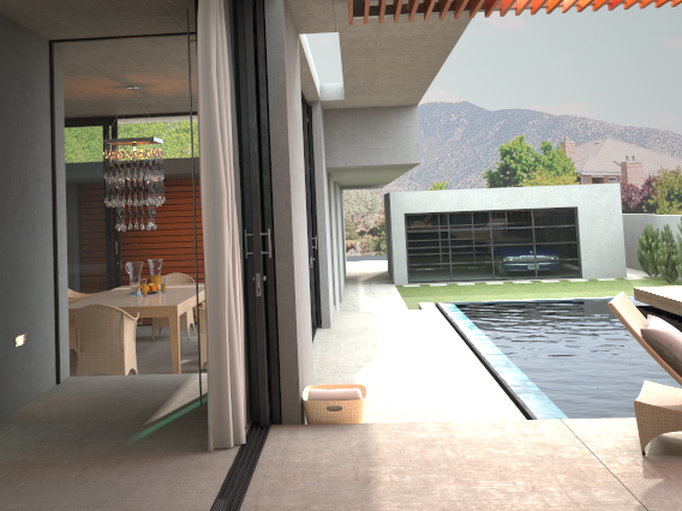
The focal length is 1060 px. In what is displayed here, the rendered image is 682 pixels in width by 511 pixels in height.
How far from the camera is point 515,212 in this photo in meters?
32.7

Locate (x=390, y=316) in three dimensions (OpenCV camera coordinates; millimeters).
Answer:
(758, 918, 16911)

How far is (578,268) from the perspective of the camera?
32.7 metres

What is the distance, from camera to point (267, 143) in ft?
23.6

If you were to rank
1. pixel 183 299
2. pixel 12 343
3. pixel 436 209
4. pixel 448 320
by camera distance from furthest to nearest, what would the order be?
pixel 436 209 > pixel 448 320 > pixel 183 299 > pixel 12 343

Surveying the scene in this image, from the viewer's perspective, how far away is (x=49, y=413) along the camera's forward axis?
25.4ft

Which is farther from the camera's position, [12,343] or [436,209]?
[436,209]

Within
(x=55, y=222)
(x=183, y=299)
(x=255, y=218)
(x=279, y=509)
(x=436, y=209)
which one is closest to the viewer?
(x=279, y=509)

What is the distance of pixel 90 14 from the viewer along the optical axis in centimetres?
787

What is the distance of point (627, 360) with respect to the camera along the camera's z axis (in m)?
11.8

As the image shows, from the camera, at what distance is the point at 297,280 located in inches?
296

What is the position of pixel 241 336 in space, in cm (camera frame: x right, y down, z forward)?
(-64, 52, 699)

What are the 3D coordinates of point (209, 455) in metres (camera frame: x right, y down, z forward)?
(-0.77, 1.15, 6.34)

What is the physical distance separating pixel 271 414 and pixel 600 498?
266 cm

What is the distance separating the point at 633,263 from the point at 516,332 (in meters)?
22.6

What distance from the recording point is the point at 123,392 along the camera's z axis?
8548mm

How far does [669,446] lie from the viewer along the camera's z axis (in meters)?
6.40

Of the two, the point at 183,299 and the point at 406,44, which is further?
the point at 183,299

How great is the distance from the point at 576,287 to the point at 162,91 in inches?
730

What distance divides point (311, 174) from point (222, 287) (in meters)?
9.16

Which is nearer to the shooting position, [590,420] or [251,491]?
[251,491]

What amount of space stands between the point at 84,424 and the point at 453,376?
15.2 ft

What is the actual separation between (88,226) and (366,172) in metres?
6.03
